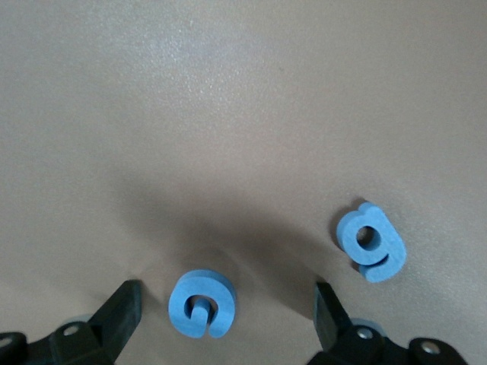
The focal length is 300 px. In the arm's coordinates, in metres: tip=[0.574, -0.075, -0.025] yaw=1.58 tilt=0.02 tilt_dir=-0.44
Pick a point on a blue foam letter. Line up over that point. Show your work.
Blue foam letter: at (190, 321)
Going straight down, the gripper lands at: (227, 297)
Error right in the image ~ -0.016 m
Error up in the image ~ 0.001 m
Image right, in the arm's axes = (cos(yaw), sin(yaw)) = (cos(1.58), sin(1.58)) = (-0.009, 1.000)
Image up, in the arm's axes = (-sin(yaw), cos(yaw)) = (-1.000, -0.009)
Move = error right * image right + error up * image up = -0.016 * (-0.009, 1.000) + 0.001 * (-1.000, -0.009) = (-0.001, -0.016) m
New position = tip + move = (0.574, -0.075) + (-0.001, -0.016) = (0.573, -0.091) m
Length of the move = sqrt((-0.001)**2 + (-0.016)**2) = 0.016 m
Already lined up (within 0.02 m)? 0.016 < 0.02, so yes
